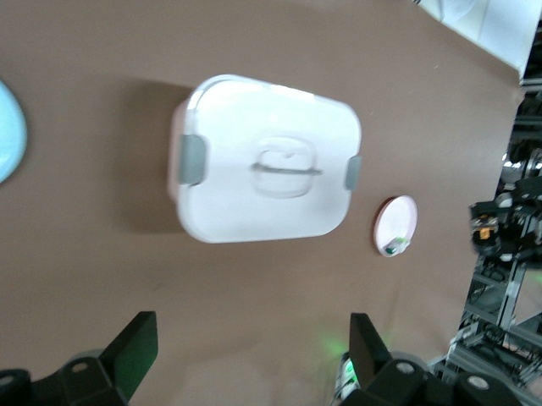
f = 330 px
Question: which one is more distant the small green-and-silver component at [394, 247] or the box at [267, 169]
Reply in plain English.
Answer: The small green-and-silver component is further away.

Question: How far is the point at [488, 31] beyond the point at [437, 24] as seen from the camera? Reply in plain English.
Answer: 15.0 cm farther.

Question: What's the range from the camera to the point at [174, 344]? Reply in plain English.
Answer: Its depth is about 65.7 cm.

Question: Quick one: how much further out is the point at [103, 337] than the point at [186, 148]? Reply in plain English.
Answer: The gap is 15.0 cm.

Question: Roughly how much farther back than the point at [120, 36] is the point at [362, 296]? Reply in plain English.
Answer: 49.4 cm farther.

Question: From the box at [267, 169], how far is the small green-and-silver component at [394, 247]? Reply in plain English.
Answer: Approximately 64.5 cm.

